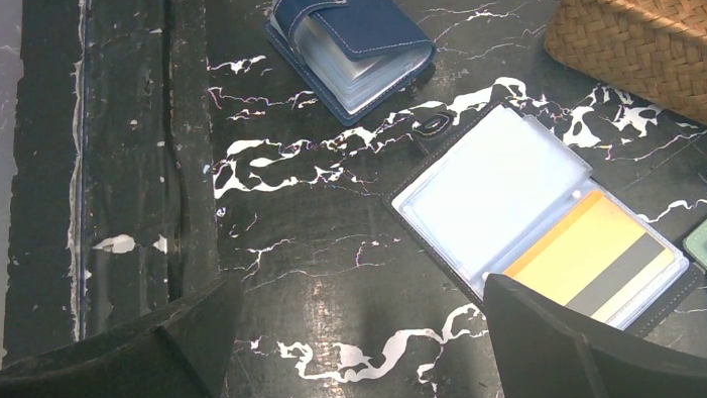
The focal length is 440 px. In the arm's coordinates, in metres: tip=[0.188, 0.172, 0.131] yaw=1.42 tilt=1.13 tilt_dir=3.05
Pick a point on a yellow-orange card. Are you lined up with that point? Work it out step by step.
Yellow-orange card: pixel (594, 261)
Spot straight below the gripper: (386, 308)
Gap right in the picture ≈ 0.117 m
Gap up in the picture ≈ 0.022 m
Picture right, in the arm's axes = (cos(yaw), sin(yaw)) = (cos(1.42), sin(1.42)) = (0.150, 0.989)
Picture up, in the arm's axes = (-sin(yaw), cos(yaw)) = (-0.989, 0.150)
Move = gap right × picture right + gap up × picture up = 0.117 × (0.150, 0.989) + 0.022 × (-0.989, 0.150) = (-0.004, 0.119) m
Goal = tip + move = (0.188, 0.172) + (-0.004, 0.119) = (0.184, 0.291) m
Distance to move = √((-0.004)² + 0.119²) = 0.119 m
Lined up (within 0.02 m)? 0.119 ≥ 0.02, so no
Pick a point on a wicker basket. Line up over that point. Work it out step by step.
Wicker basket: pixel (692, 46)
Spot straight below the gripper: (386, 308)
Gap right in the picture ≈ 0.160 m
Gap up in the picture ≈ 0.119 m
Picture right, in the arm's axes = (cos(yaw), sin(yaw)) = (cos(1.42), sin(1.42)) = (0.150, 0.989)
Picture up, in the arm's axes = (-sin(yaw), cos(yaw)) = (-0.989, 0.150)
Move = gap right × picture right + gap up × picture up = 0.160 × (0.150, 0.989) + 0.119 × (-0.989, 0.150) = (-0.094, 0.176) m
Goal = tip + move = (0.188, 0.172) + (-0.094, 0.176) = (0.094, 0.348) m
Distance to move = √((-0.094)² + 0.176²) = 0.200 m
Lined up to begin with (within 0.02 m)? 0.200 ≥ 0.02, so no
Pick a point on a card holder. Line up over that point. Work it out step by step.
Card holder: pixel (499, 203)
Spot straight below the gripper: (386, 308)
Gap right in the picture ≈ 0.070 m
Gap up in the picture ≈ 0.058 m
Picture right, in the arm's axes = (cos(yaw), sin(yaw)) = (cos(1.42), sin(1.42)) = (0.150, 0.989)
Picture up, in the arm's axes = (-sin(yaw), cos(yaw)) = (-0.989, 0.150)
Move = gap right × picture right + gap up × picture up = 0.070 × (0.150, 0.989) + 0.058 × (-0.989, 0.150) = (-0.047, 0.078) m
Goal = tip + move = (0.188, 0.172) + (-0.047, 0.078) = (0.141, 0.250) m
Distance to move = √((-0.047)² + 0.078²) = 0.091 m
Lined up to begin with (within 0.02 m)? 0.091 ≥ 0.02, so no
